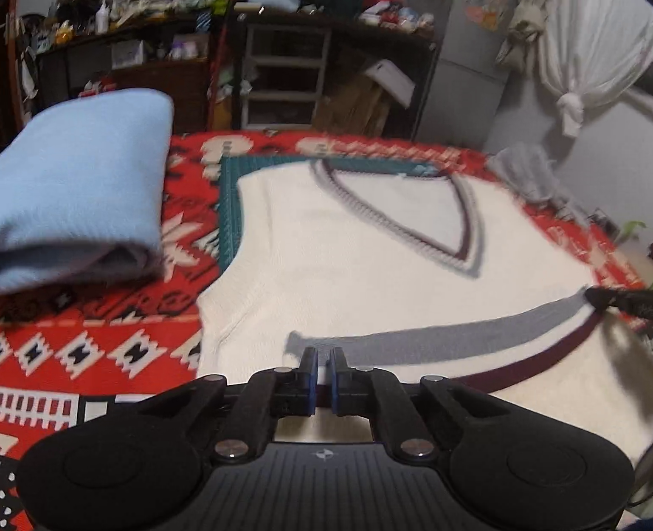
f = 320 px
How far away does the folded light-blue garment sit from the point where this was shot, in millimetres?

155 millimeters

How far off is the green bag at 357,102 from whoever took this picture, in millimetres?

No green bag visible

Checking: how far is the surface at 348,405 from my camera right now, in millimetres?

96 millimeters

Where in the image do you see the cream knit vest, and how far from the camera (in millimetres)?

368,262, 240 millimeters

Do you have the green cutting mat in sight?

Yep

